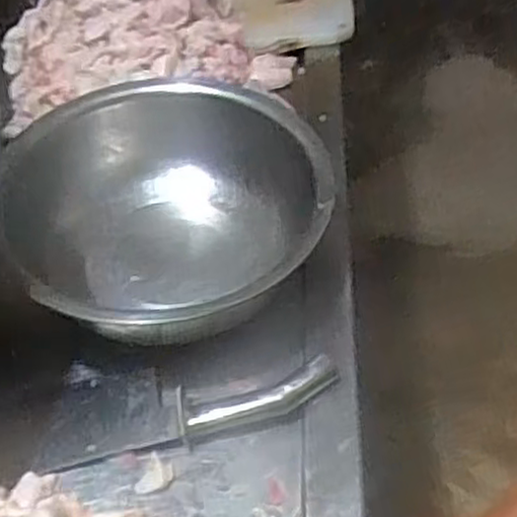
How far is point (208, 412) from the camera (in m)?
0.678
